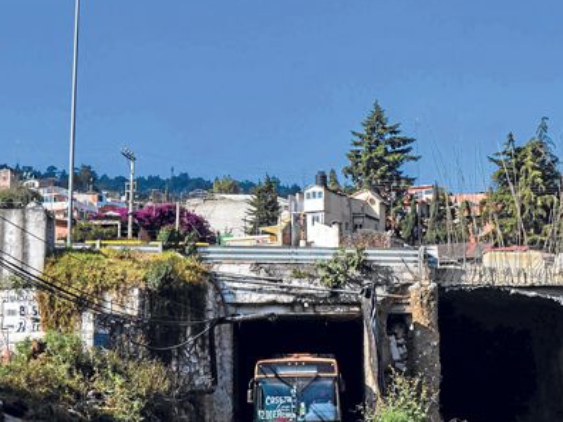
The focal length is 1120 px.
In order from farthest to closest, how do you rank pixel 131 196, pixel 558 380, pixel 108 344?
1. pixel 131 196
2. pixel 558 380
3. pixel 108 344

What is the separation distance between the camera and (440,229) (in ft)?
256

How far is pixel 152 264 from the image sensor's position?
34654 mm

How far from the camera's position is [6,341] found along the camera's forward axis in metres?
33.1

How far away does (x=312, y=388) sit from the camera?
34.7 metres

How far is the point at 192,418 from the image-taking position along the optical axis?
3360cm

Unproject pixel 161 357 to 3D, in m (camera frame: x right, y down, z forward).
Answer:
(-3.62, 4.43, 33.92)

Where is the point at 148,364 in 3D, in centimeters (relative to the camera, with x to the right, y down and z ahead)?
(-379, 439, 3206)

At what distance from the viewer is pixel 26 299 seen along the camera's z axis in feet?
110

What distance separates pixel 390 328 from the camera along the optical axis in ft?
118

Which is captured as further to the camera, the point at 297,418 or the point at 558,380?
the point at 558,380

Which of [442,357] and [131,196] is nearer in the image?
[442,357]

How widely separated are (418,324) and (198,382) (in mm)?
7199

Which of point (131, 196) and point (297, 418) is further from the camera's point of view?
point (131, 196)

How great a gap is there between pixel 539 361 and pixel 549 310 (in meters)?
3.58

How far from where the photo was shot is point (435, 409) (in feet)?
111

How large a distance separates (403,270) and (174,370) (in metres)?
8.10

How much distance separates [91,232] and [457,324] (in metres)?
29.5

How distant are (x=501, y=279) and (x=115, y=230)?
43061mm

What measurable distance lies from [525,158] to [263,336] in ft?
107

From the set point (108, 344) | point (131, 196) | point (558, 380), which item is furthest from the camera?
point (131, 196)

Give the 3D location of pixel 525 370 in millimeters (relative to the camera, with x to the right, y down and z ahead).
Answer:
(10071, 6583, 45493)

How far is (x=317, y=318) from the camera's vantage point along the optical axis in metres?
37.5
